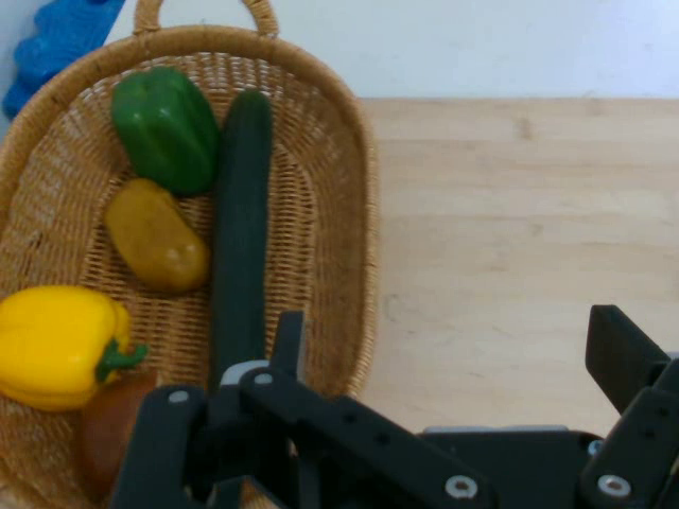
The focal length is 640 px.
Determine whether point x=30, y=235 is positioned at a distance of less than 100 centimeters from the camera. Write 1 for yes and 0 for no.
1
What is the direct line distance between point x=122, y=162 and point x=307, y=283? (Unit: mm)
about 186 millimeters
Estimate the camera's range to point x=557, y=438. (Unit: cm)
about 11.4 centimeters
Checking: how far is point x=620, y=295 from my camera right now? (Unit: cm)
about 47.1 centimeters
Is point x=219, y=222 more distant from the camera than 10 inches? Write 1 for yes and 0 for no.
1
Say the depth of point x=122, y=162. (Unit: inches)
about 20.5 inches
